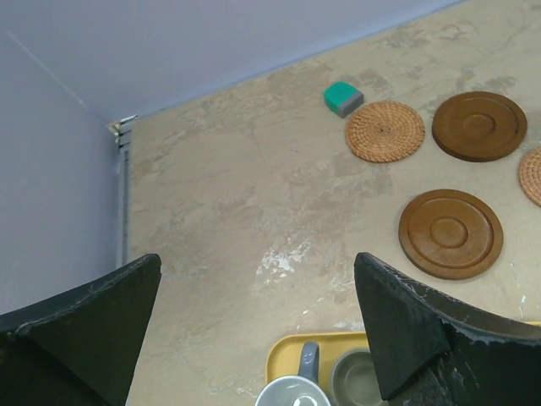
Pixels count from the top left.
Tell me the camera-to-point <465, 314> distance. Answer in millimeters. 80
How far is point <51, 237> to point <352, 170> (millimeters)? 415
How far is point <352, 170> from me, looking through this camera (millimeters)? 455
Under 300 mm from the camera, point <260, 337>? no
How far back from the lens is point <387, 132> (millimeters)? 462
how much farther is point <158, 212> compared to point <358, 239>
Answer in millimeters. 99
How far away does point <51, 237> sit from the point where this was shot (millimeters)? 432
